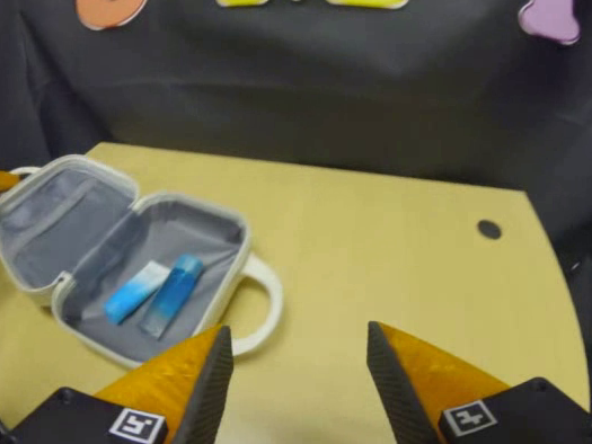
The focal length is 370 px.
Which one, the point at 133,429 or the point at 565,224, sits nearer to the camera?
the point at 133,429

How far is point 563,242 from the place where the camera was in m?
0.838

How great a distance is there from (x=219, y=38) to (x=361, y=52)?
29.7cm

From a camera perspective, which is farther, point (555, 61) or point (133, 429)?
point (555, 61)

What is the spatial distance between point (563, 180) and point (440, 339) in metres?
0.581

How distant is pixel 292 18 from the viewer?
622 millimetres

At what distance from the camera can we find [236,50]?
688 millimetres

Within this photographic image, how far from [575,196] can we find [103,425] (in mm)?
1003

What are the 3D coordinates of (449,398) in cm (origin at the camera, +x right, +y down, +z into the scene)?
(4.6, 6.0, 9.2)

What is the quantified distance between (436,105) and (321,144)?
0.273m

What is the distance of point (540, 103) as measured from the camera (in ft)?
1.995

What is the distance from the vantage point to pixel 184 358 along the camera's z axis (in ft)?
0.399

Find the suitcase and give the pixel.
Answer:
(113,269)

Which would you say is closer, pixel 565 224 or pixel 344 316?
pixel 344 316

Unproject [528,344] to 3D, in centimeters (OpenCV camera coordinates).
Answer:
(33.4, 20.5, 43.0)

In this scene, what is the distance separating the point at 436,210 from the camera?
2.264ft

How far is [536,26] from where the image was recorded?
0.500 meters

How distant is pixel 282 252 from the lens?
610 mm
